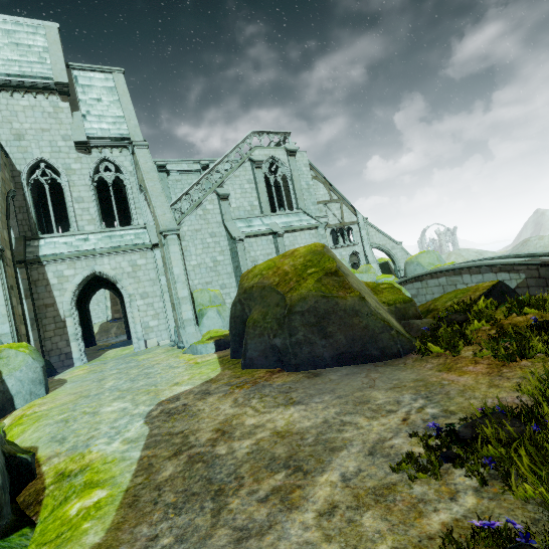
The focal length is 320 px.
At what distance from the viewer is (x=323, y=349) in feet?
26.1

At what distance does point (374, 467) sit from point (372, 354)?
160 inches

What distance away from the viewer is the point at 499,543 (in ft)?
7.44

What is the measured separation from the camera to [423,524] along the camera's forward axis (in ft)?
8.78

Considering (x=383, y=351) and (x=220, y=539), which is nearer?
(x=220, y=539)

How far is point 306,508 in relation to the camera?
322 centimetres

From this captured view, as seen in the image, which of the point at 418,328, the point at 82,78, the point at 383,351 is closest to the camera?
the point at 383,351

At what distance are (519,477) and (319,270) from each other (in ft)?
23.9

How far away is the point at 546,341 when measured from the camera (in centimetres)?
515

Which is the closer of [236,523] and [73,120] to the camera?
[236,523]

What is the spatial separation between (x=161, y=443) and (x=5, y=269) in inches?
459

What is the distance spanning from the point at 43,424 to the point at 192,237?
15.1m

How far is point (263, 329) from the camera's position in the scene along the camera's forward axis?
29.8ft

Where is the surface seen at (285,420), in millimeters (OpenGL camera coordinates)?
(174, -2446, -5386)

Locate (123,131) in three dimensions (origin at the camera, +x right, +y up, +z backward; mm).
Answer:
(-9237, 8744, -19505)

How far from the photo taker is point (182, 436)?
5.56 metres

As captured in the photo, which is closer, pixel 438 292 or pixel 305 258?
pixel 305 258

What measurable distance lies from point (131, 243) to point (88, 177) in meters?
4.60

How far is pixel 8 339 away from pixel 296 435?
12.9 m

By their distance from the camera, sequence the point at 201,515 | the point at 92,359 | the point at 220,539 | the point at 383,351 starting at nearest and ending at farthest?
the point at 220,539
the point at 201,515
the point at 383,351
the point at 92,359

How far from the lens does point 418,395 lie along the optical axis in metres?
5.31

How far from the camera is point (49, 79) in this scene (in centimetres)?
1776

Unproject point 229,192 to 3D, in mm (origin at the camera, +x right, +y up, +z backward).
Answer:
(-3103, 5672, -22210)
